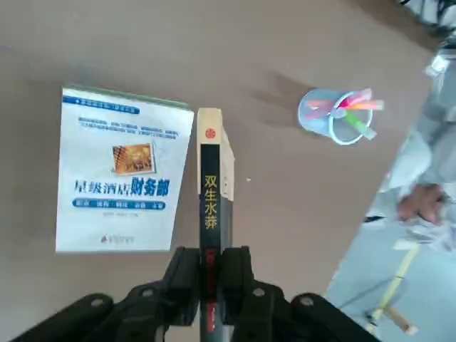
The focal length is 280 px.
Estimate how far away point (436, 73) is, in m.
0.629
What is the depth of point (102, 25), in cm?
36.3
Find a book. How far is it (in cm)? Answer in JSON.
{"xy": [124, 142], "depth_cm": 38.5}
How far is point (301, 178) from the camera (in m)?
0.594
